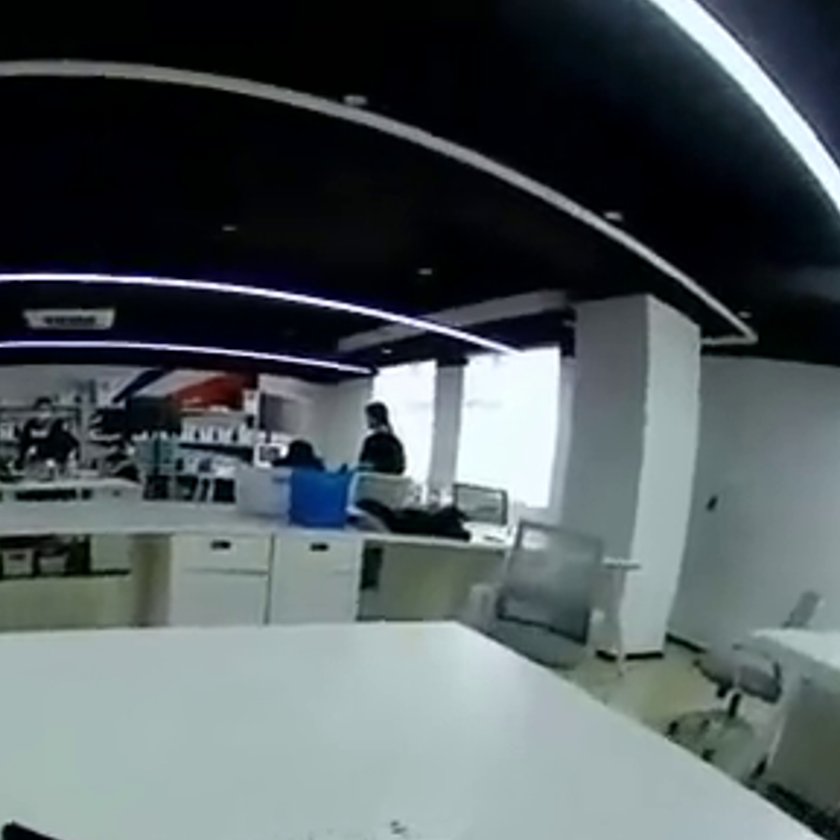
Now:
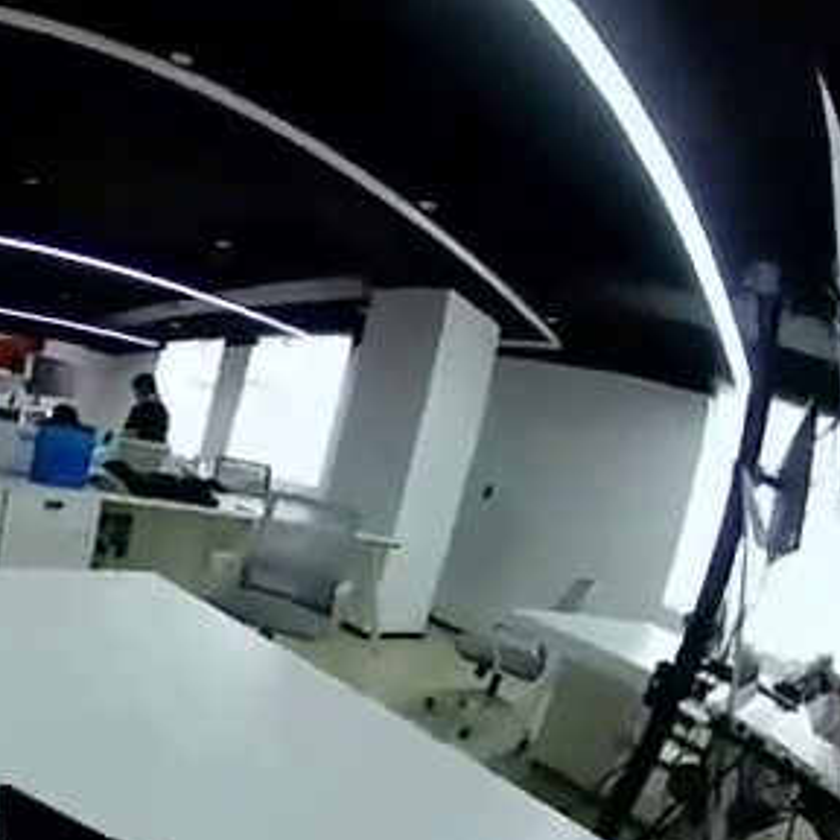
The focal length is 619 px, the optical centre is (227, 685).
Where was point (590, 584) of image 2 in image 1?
[818, 599]
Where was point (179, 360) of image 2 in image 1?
[393, 384]
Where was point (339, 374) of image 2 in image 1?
[554, 389]
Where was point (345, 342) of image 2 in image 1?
[554, 355]
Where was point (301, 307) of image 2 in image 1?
[505, 323]
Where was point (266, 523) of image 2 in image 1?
[517, 553]
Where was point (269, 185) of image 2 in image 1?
[458, 209]
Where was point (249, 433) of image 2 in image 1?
[475, 455]
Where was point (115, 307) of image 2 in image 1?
[324, 338]
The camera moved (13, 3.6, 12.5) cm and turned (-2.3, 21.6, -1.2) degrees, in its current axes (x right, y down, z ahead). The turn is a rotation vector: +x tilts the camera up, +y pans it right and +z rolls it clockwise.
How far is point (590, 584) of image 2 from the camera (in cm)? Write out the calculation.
Match in image 1: (818, 599)
Lens distortion: too large to triangulate
Depth by eye ≈ 268.0 cm
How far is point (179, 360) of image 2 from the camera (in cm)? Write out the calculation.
Match in image 1: (393, 384)
Lens distortion: too large to triangulate
Depth by eye ≈ 550.7 cm
